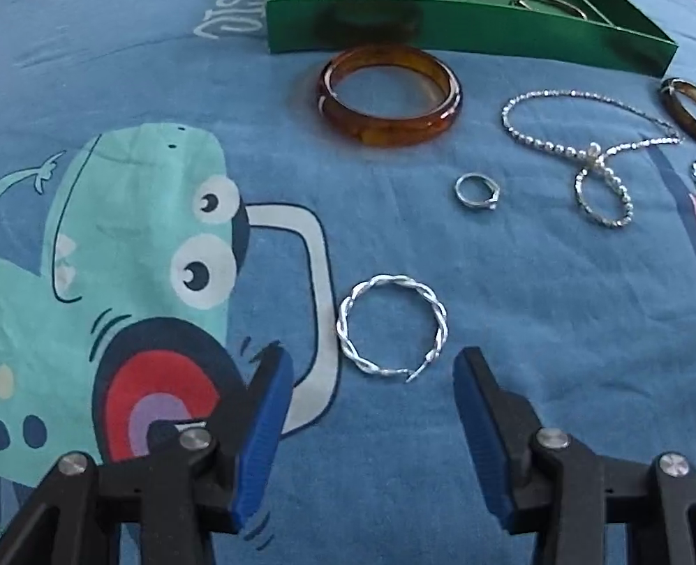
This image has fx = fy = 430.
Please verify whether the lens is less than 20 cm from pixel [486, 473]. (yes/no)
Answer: yes
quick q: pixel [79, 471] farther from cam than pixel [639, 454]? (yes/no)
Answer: no
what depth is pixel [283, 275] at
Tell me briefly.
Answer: The camera is 16.3 cm from pixel [283, 275].
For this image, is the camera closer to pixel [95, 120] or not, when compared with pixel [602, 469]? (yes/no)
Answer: no
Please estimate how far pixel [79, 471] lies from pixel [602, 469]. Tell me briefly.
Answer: approx 10.0 cm
